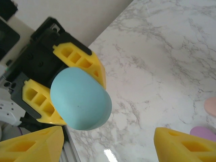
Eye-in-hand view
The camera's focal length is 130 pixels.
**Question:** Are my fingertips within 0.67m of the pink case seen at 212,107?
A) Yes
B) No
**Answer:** A

